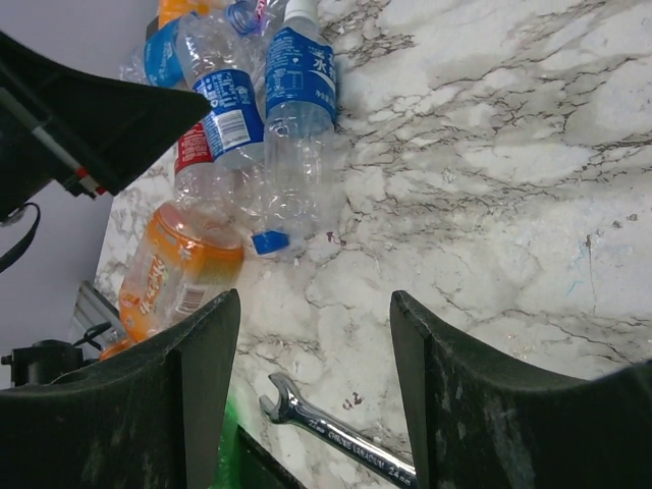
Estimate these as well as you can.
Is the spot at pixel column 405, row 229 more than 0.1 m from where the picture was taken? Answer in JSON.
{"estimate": true}
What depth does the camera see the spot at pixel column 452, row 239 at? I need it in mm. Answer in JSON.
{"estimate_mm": 277}
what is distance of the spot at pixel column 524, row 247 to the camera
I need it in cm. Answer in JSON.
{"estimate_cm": 24.5}
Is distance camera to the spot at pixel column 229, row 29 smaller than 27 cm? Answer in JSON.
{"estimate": false}
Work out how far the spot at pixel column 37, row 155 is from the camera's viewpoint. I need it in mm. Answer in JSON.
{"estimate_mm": 218}
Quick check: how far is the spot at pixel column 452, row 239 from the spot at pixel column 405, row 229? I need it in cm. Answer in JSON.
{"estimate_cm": 3.8}
